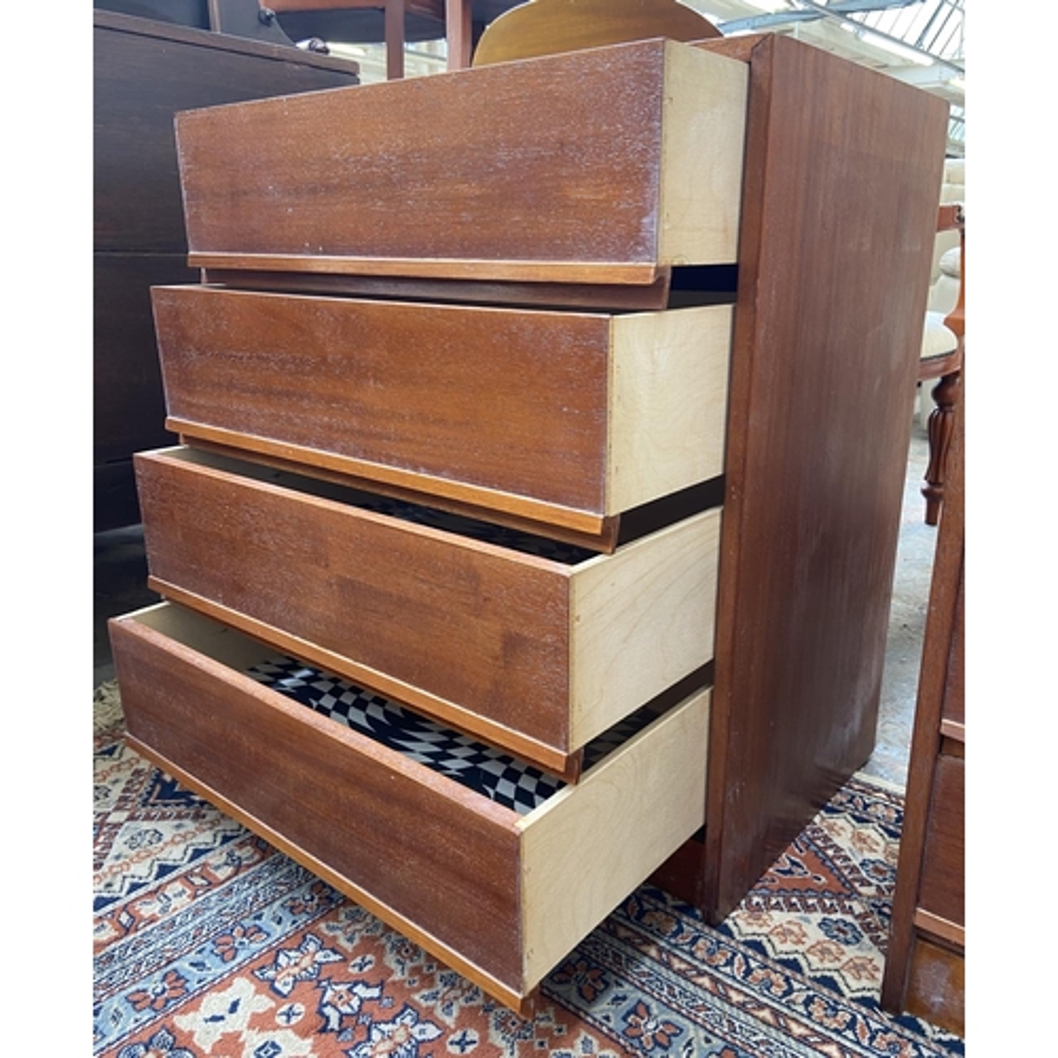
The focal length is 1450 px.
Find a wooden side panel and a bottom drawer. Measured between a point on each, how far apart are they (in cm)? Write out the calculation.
Wooden side panel: pixel (815, 436), depth ~ 151.0 cm
Bottom drawer: pixel (407, 803), depth ~ 138.1 cm
Gap in the image plane ~ 54.8 cm
Depth gap = 151.0 - 138.1 = 12.9 cm
Straight-line distance = sqrt(gap in the image plane**2 + depth gap**2) = sqrt(54.8**2 + 12.9**2) = 56.3 cm
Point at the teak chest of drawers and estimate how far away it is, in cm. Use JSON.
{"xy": [536, 477], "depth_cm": 131.6}
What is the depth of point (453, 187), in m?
1.34
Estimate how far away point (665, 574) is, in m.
1.37
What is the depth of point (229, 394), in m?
1.60
